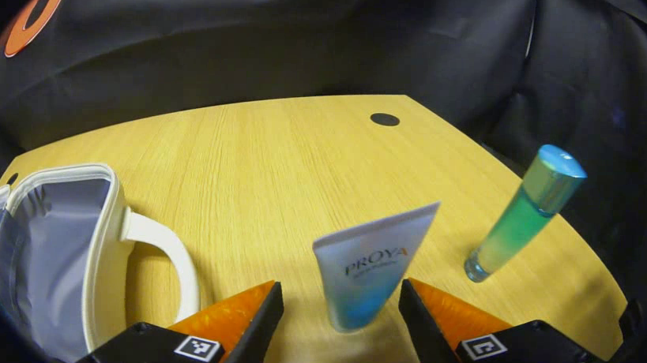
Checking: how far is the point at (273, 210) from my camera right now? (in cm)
25.0 centimetres
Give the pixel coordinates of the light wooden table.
(285, 155)
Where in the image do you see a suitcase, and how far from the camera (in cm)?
not in frame
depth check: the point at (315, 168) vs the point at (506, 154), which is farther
the point at (506, 154)
